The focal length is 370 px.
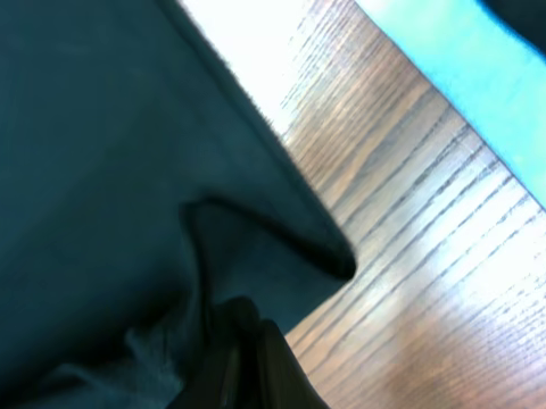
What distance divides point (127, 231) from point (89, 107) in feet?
0.234

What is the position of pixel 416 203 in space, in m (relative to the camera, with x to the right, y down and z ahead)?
(0.068, 0.000, 0.180)

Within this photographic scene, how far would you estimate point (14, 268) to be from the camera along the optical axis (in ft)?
0.758

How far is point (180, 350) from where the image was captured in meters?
0.233

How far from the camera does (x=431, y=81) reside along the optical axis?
0.159 metres

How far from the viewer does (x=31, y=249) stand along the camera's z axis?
0.731 feet

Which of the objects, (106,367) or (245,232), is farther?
(106,367)

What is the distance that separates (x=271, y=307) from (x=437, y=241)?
3.80 inches

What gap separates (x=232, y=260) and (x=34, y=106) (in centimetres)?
13.5

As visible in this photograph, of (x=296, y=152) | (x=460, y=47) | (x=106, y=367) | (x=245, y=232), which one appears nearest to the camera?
(x=460, y=47)

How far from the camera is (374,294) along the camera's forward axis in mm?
203

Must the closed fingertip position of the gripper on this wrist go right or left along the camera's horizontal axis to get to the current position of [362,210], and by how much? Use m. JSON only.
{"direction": "right", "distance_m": 0.050}

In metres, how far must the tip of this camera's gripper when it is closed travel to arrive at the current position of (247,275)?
0.116

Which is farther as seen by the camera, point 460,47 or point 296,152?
point 296,152

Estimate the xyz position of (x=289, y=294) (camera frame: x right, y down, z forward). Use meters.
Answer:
(0.009, 0.051, 0.211)

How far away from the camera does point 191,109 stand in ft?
0.578

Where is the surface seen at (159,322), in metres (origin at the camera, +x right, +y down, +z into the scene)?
(-0.073, 0.076, 0.232)

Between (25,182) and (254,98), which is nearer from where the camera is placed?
(254,98)

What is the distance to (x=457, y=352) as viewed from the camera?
8.26 inches

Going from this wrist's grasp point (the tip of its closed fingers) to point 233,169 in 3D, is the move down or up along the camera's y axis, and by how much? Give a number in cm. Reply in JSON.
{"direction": "up", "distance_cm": 5.2}

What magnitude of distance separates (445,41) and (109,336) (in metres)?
0.256

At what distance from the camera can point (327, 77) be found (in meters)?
0.164

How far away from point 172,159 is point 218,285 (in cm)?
7.9

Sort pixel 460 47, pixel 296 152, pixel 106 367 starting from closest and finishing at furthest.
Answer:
pixel 460 47 < pixel 296 152 < pixel 106 367

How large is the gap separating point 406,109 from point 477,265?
0.284ft

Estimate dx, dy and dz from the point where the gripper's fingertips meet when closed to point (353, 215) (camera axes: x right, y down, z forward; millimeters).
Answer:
(46, -29, 92)

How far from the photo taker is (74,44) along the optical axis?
0.172m
